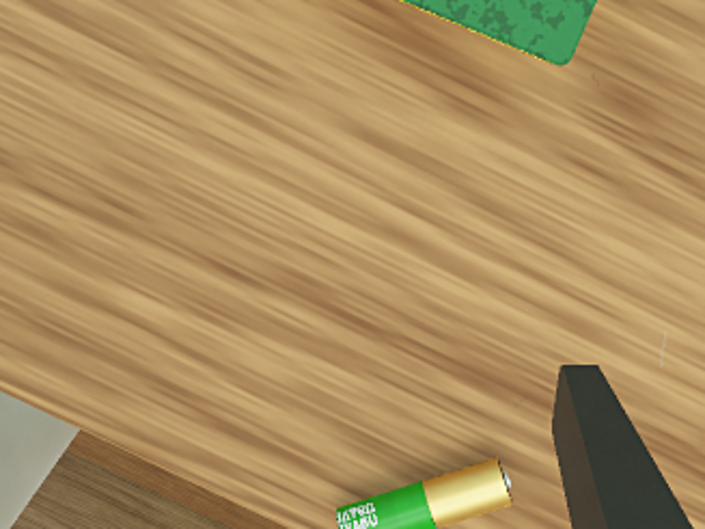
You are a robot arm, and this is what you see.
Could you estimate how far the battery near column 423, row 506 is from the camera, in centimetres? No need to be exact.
~36 cm
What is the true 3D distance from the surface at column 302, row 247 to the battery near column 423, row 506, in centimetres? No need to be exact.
~8 cm
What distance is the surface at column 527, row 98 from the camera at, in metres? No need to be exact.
~0.35 m
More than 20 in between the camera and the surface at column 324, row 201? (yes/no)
no
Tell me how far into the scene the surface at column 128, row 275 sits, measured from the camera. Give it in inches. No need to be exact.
~14 in
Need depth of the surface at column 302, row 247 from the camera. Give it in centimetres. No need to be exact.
~36 cm
